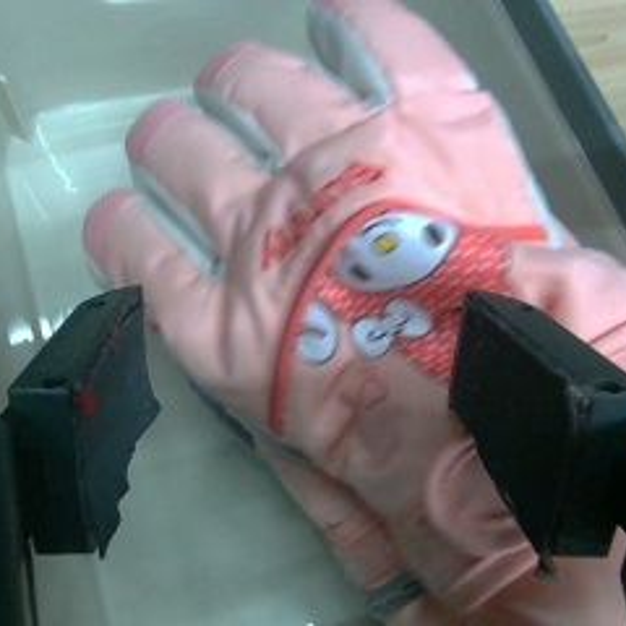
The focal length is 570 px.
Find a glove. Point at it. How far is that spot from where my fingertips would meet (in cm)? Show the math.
Where the fingertips would meet: at (298, 351), depth ~ 11.4 cm
Glove: at (332, 202), depth ~ 12.2 cm
Forward = object depth - fingertip depth = 12.2 - 11.4 = 0.8 cm
Right of the fingertips ~ 0.8 cm
Down from the fingertips ~ -3.1 cm
Distance = sqrt(forward**2 + right**2 + down**2) = sqrt(0.8**2 + 0.8**2 + (-3.1)**2) = 3.3 cm
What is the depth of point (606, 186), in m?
0.173
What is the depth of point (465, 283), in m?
0.100
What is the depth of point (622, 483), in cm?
6.9
